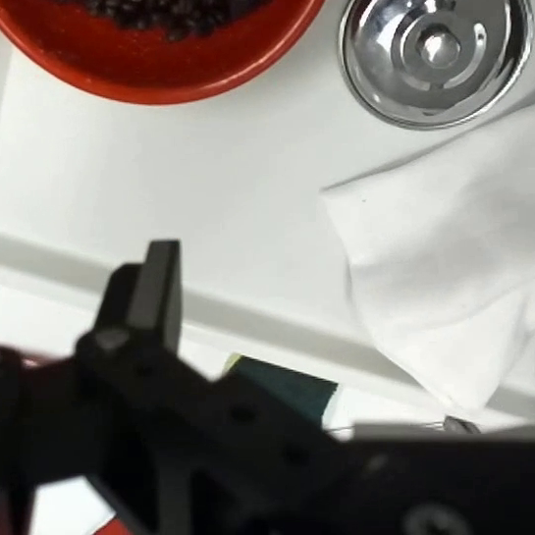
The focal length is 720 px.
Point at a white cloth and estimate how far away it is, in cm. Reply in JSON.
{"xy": [466, 225], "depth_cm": 35.8}
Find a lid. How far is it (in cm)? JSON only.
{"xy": [436, 33], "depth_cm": 34.2}
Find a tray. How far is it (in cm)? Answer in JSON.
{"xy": [74, 176], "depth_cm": 39.9}
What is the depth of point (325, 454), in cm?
8.5
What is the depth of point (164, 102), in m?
0.321
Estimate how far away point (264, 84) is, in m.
0.369
